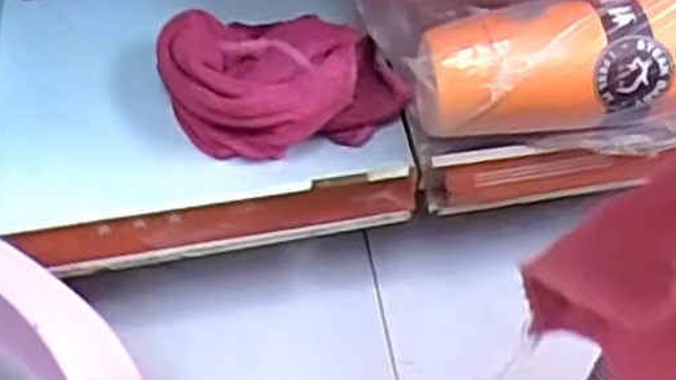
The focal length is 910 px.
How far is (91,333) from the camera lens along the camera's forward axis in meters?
0.409

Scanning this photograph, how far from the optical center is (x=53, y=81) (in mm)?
580

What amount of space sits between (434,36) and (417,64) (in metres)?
0.026

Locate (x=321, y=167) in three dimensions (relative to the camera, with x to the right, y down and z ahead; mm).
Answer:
(-10, -13, 535)

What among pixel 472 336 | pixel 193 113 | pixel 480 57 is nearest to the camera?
pixel 480 57

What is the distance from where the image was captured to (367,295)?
23.08 inches

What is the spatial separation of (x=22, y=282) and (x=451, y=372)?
0.276 m

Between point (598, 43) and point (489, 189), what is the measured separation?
0.106 m

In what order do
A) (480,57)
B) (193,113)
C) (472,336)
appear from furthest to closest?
(472,336) > (193,113) > (480,57)

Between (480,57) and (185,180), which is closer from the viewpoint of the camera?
(480,57)

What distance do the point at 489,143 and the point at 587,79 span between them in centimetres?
6.5

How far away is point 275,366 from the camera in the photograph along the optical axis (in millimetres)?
573

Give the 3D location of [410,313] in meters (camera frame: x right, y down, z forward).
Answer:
(0.047, 0.080, 0.585)

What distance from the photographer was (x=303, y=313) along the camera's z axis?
586 mm

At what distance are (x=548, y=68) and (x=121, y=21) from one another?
0.931 ft

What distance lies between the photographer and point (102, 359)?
1.311 ft

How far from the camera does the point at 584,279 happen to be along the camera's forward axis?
254mm

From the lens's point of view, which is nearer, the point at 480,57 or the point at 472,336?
the point at 480,57

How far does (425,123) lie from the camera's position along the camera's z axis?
1.695 feet

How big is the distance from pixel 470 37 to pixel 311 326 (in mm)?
221

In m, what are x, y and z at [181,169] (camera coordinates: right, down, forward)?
(-0.094, -0.012, 0.543)

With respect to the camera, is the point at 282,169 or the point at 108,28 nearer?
the point at 282,169

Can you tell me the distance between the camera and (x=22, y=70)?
578mm
